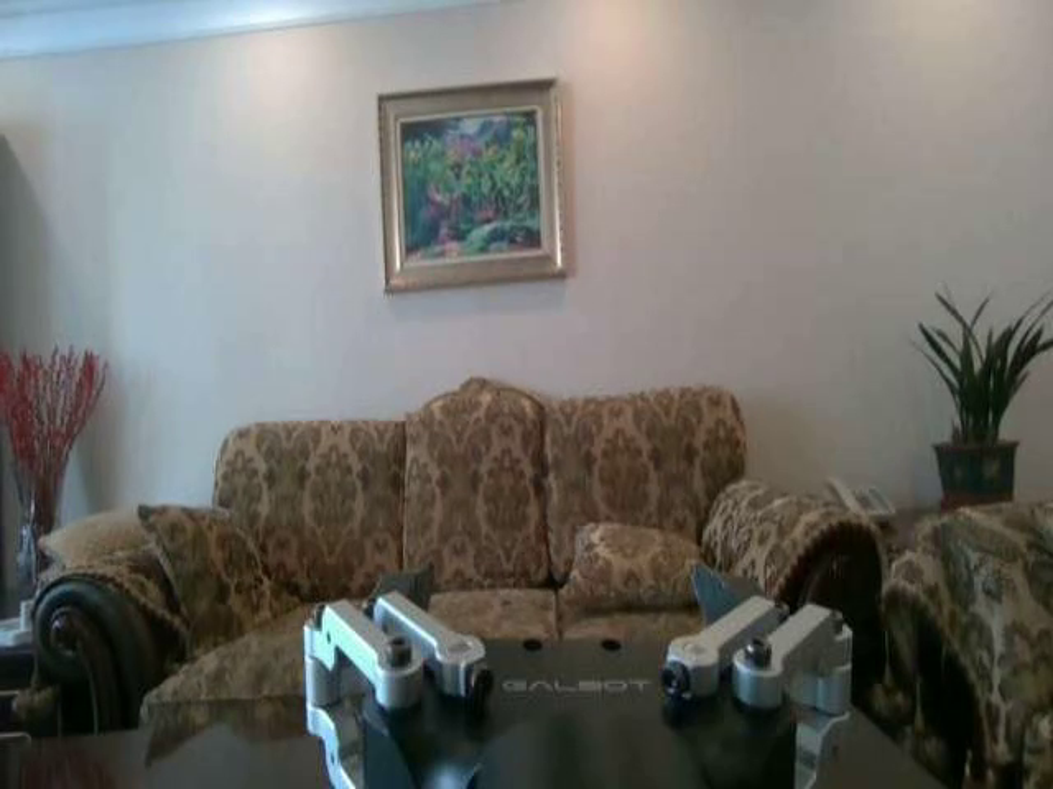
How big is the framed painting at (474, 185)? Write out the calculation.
Physical size ~ 77.2 cm
Opposite edges: (382, 189), (559, 183)
Apparent size = sqrt((559 - 382)**2 + (189 - 183)**2) = 177 px
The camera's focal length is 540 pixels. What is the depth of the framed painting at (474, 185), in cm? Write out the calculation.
Distance = focal length * physical size / apparent size = 540 * 77.2 / 177 = 235.5 cm
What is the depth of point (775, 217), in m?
2.274
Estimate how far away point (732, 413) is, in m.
1.970
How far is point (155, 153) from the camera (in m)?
2.386
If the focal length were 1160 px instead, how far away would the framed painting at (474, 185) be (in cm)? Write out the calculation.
Distance = focal length * physical size / apparent size = 1160 * 77.2 / 177 = 505.9 cm
